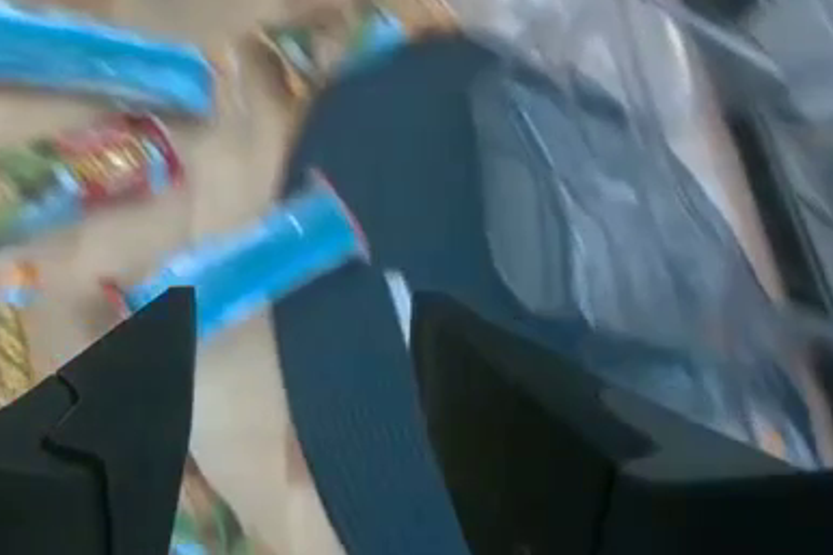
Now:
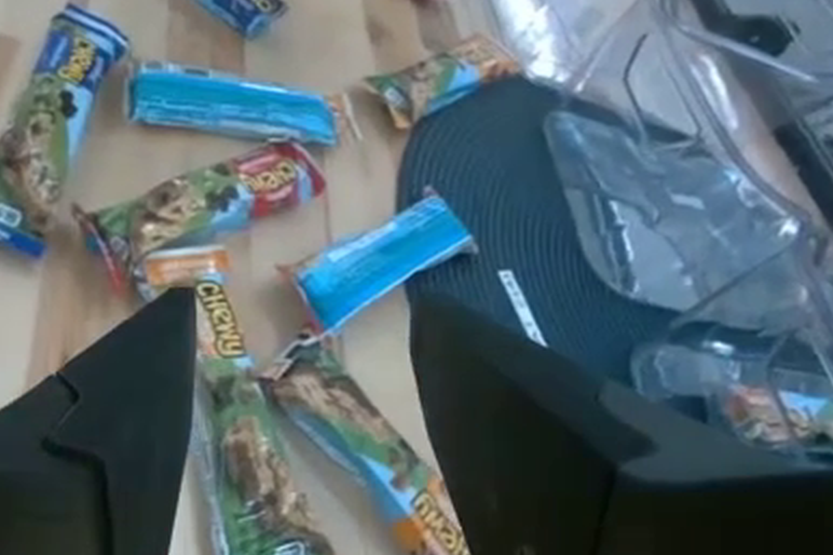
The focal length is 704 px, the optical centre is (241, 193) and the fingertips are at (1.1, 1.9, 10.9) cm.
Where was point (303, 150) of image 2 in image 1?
[161, 123]
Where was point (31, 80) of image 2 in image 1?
out of view
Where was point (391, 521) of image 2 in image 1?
out of view
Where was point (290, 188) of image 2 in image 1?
[137, 175]
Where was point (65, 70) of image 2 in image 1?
out of view
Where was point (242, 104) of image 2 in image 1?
[91, 59]
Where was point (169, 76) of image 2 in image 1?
out of view
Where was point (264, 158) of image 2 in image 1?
[107, 135]
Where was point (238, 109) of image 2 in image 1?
[85, 64]
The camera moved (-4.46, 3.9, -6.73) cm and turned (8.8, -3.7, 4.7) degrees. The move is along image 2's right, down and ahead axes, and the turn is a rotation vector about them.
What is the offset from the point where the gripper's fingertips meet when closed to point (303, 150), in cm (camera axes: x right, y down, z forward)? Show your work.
Same point in image 1: (161, 123)
Lens distortion: small
Corrected for the turn = (161, 123) rotated by (-8.8, 3.7, -4.7) degrees = (206, 236)
Parallax in x = 206 - 303 = -97 px
Pixels from centre = 206 - 241 = -35 px
Depth = (focal length · move right - pixels from centre · move ahead) / parallax = (704 · (-4.46) - (-35) · (-6.73)) / (-97) = (-3139.84 - 235.55) / (-97) = -3375.39 / (-97) = 34.8 cm
Right of the camera = (x - centre x) · depth / focal length = (303 - 241) · 34.8 / 704 = 3.1 cm
Down from the camera = (y - centre y) · depth / focal length = (150 - 193) · 34.8 / 704 = -2.1 cm
Offset = (right, down, depth) - fingertips = (3.1, -2.1, 34.8) - (1.1, 1.9, 10.9) = (2.0, -4.0, 23.9) cm
Would the fingertips close on that exact spot? no
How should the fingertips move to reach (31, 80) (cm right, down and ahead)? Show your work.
Same point in image 1: out of view, so can't triangulate
Estimated depth ≈ 31.7 cm
Right of the camera = (x - centre x) · depth / focal length = (31 - 241) · 31.7 / 704 = -9.5 cm
Down from the camera = (y - centre y) · depth / focal length = (80 - 193) · 31.7 / 704 = -5.1 cm
Offset = (right, down, depth) - fingertips = (-9.5, -5.1, 31.7) - (1.1, 1.9, 10.9) = (-10.6, -7.0, 20.8) cm
Would the fingertips close on that exact spot? no
